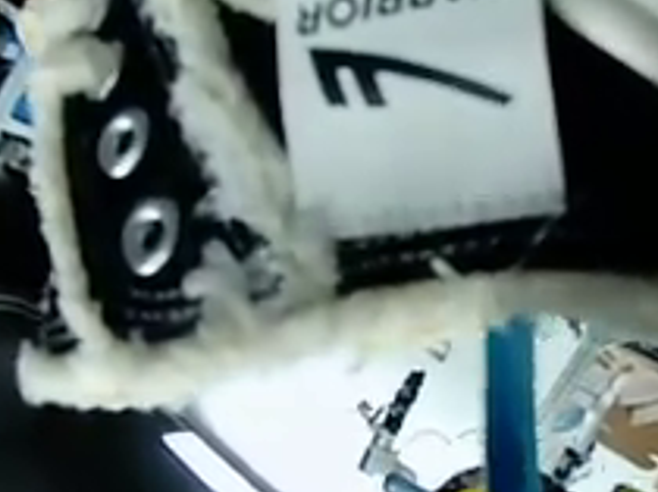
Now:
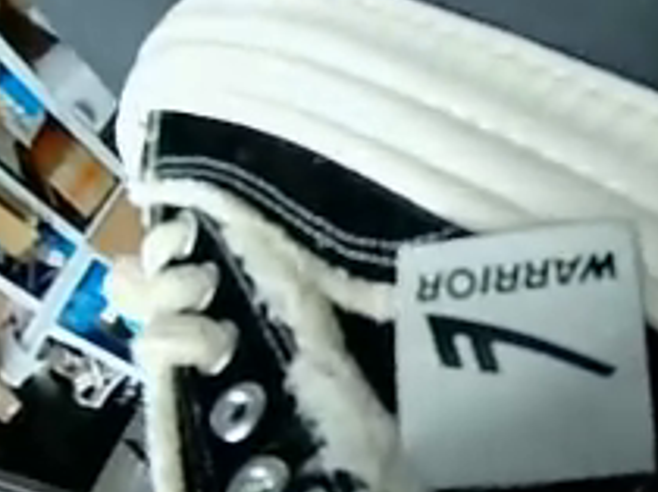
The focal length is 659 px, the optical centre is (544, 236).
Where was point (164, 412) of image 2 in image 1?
[52, 150]
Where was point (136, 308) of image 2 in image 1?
[35, 40]
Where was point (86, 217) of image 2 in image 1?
hidden
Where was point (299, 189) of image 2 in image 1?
out of view
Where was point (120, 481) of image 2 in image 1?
hidden
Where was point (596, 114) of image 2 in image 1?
out of view
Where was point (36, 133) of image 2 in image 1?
out of view
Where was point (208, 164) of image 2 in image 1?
out of view
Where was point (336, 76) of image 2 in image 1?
out of view
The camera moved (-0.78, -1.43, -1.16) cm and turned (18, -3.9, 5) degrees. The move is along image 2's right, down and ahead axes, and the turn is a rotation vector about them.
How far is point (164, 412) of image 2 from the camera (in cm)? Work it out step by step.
In image 1: (52, 150)
Lens distortion: too large to triangulate
Depth ≈ 10.8 cm
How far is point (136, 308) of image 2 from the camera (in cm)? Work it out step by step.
In image 1: (35, 40)
Lens distortion: too large to triangulate
Depth ≈ 13.0 cm
